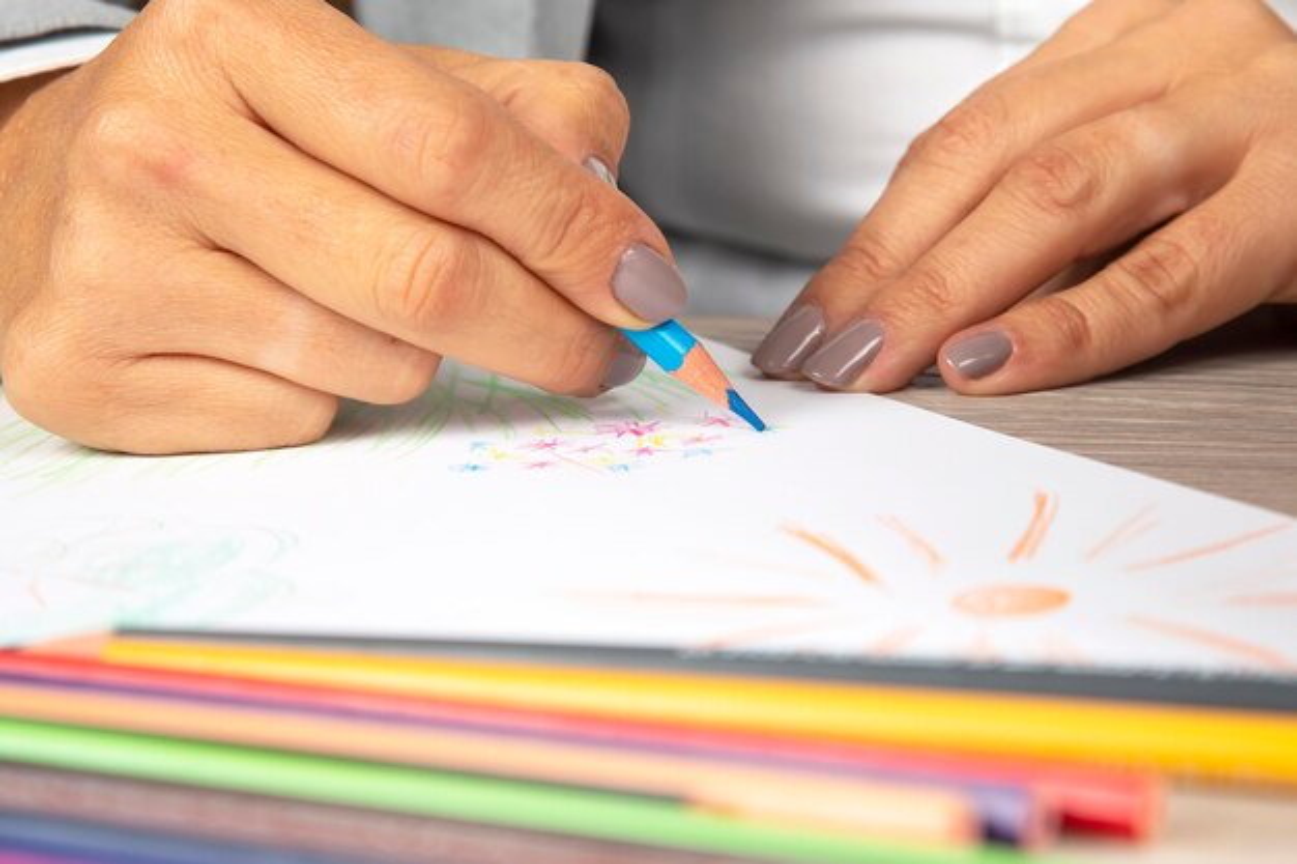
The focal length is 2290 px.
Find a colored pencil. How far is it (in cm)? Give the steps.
Position in the image: (817, 664)
Edges: (129, 630), (1289, 697)
Size in pixels = √((1289 - 129)² + (697 - 630)²) = 1162 px
Actual size ≈ 14.5 cm
Distance from the camera = focal length × actual size / size in pixels = 2290 × 14.5 / 1162 = 28.6 cm
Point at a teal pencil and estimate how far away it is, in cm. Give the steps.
Position in the image: (693, 367)
Edges: (622, 330), (765, 425)
Size in pixels = √((765 - 622)² + (425 - 330)²) = 172 px
Actual size ≈ 3.1 cm
Distance from the camera = focal length × actual size / size in pixels = 2290 × 3.1 / 172 = 41.3 cm
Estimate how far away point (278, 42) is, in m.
0.393
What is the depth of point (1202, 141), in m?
0.483
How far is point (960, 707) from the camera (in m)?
0.274
